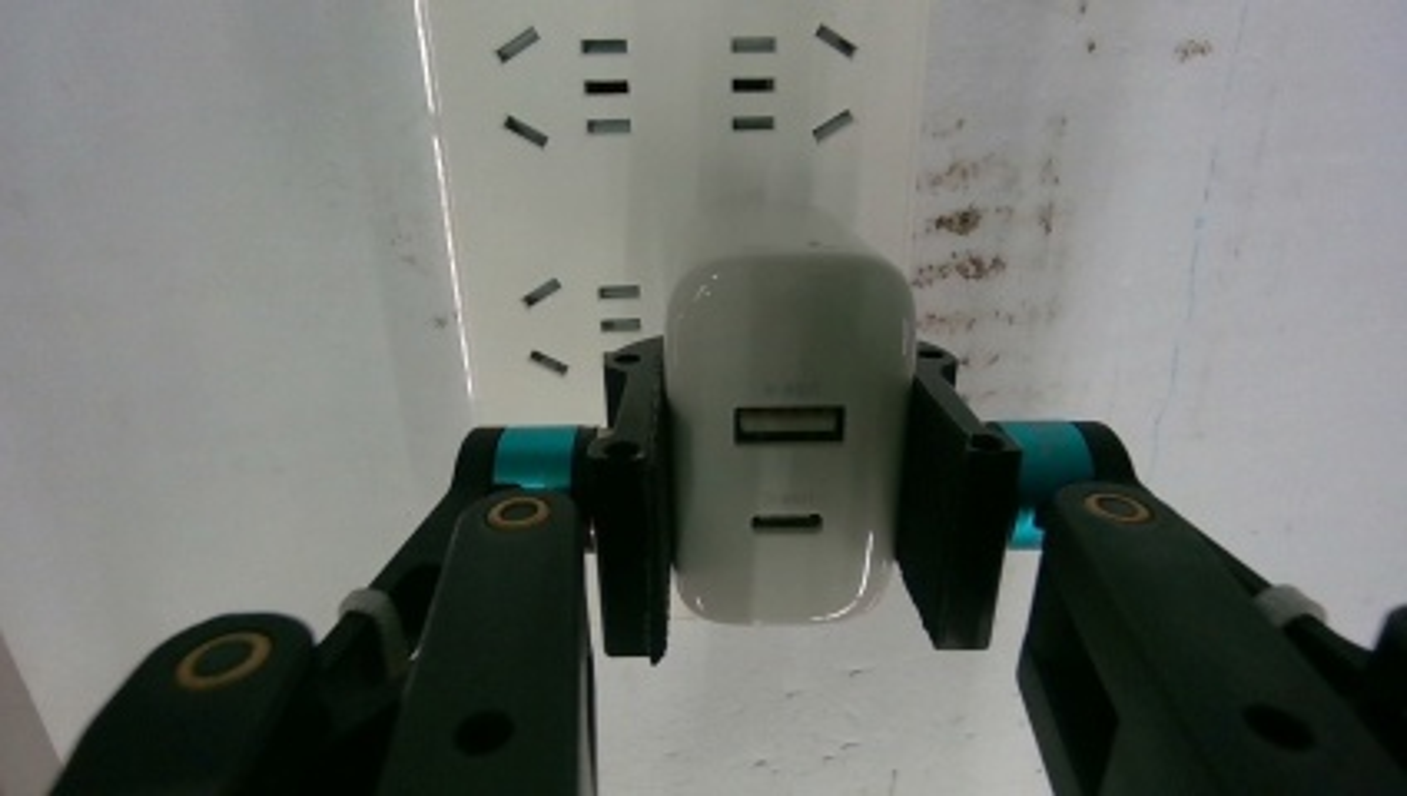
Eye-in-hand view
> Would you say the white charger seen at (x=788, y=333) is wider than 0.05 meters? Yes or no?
No
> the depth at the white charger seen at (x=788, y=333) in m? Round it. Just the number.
0.09
